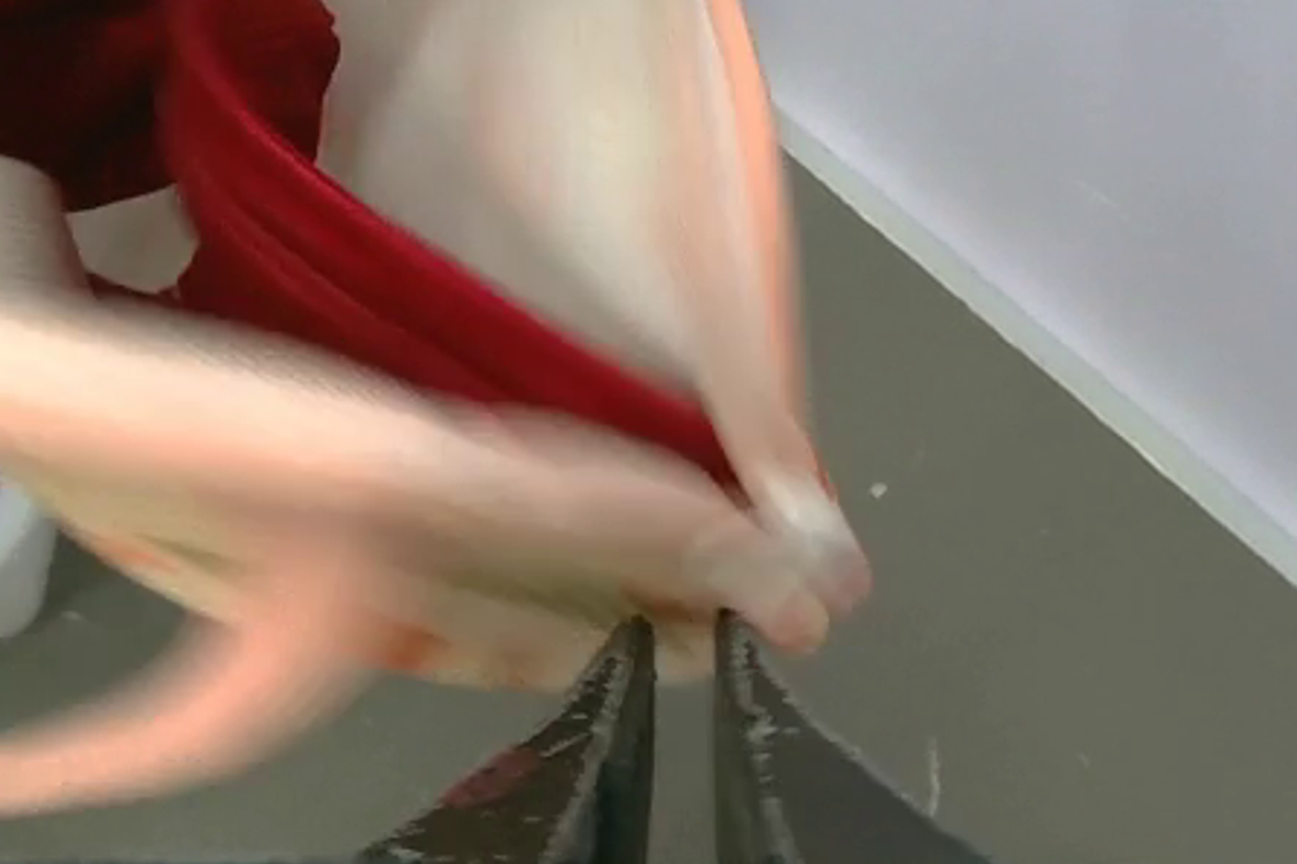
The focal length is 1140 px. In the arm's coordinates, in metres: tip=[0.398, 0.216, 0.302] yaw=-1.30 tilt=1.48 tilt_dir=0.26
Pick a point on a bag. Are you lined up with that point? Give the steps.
Bag: pixel (452, 440)
Going straight down, the gripper lands at: (683, 647)
Error right in the picture ≈ -0.029 m
Error up in the picture ≈ 0.007 m
Picture right, in the arm's axes = (cos(yaw), sin(yaw)) = (cos(-1.30), sin(-1.30)) = (0.267, -0.964)
Picture up, in the arm's axes = (-sin(yaw), cos(yaw)) = (0.964, 0.267)
Move = error right × picture right + error up × picture up = -0.029 × (0.267, -0.964) + 0.007 × (0.964, 0.267) = (-0.001, 0.030) m
New position = tip + move = (0.398, 0.216) + (-0.001, 0.030) = (0.397, 0.246) m
Distance to move = √((-0.001)² + 0.030²) = 0.030 m
Lined up (within 0.02 m)? 0.030 ≥ 0.02, so no
